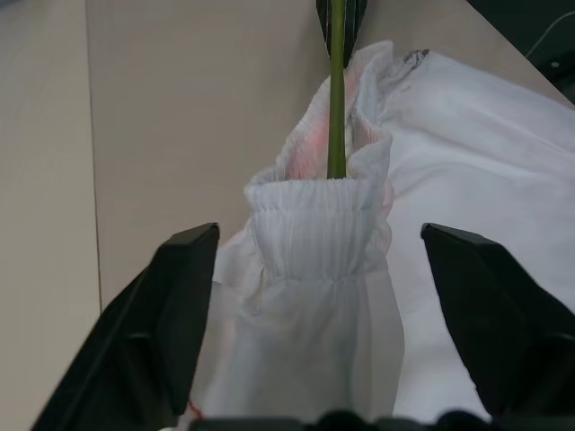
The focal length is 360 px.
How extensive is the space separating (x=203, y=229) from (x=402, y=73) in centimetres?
23.1

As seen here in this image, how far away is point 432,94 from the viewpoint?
0.836 ft

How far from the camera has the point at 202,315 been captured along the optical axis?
0.087 m

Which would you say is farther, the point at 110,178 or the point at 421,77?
the point at 110,178

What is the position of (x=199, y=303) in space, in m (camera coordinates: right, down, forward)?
(-0.021, 0.021, 0.084)

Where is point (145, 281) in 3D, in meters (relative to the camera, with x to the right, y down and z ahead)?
(-0.028, 0.013, 0.069)

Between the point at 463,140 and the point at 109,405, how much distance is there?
0.830 ft

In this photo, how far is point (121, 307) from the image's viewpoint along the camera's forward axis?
6.6 cm

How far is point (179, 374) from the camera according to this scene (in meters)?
0.071

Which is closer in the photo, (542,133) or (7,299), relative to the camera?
(542,133)

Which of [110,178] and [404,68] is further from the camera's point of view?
[110,178]

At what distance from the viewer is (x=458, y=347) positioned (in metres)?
0.085

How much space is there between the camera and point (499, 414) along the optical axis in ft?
0.230

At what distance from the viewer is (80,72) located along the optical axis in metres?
0.418

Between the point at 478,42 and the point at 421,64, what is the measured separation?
0.060 meters

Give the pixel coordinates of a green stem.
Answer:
(336, 108)

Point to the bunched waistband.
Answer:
[314, 242]

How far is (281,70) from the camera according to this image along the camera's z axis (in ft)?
1.057

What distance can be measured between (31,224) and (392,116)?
1.121 ft
